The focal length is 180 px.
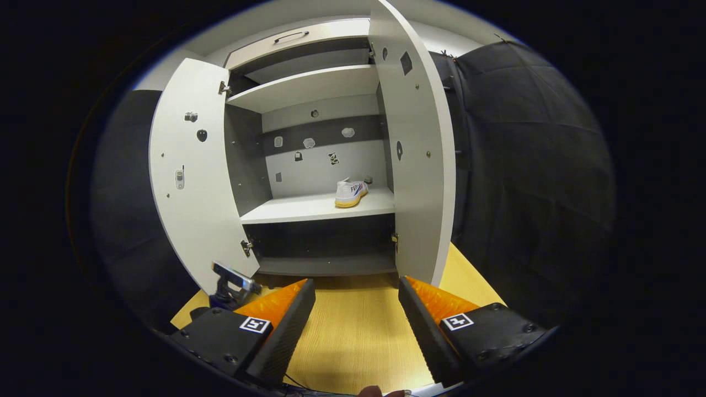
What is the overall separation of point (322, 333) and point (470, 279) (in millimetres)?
545

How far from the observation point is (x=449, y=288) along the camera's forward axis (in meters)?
0.478

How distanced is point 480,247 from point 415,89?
1.108 metres

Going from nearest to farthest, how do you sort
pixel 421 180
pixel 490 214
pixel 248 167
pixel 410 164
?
pixel 421 180, pixel 410 164, pixel 248 167, pixel 490 214

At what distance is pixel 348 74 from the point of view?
1.225 feet

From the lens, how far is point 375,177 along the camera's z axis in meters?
0.693

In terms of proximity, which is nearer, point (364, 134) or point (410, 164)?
point (410, 164)

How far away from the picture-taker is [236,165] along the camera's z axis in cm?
46.1

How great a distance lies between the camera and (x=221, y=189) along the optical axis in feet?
1.250

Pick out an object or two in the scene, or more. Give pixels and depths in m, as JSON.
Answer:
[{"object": "yellow sole", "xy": [346, 204], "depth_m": 0.464}]

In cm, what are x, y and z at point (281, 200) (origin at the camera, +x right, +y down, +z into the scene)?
(-28.4, -0.8, 64.8)

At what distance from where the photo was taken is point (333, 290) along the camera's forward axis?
0.546 meters

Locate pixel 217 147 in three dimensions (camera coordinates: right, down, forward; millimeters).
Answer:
(-377, -172, 351)

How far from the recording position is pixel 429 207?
0.677ft

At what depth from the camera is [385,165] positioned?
671 millimetres

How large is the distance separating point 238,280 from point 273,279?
1.550 feet

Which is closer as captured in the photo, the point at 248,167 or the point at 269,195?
the point at 248,167

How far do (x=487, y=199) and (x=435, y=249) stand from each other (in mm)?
909
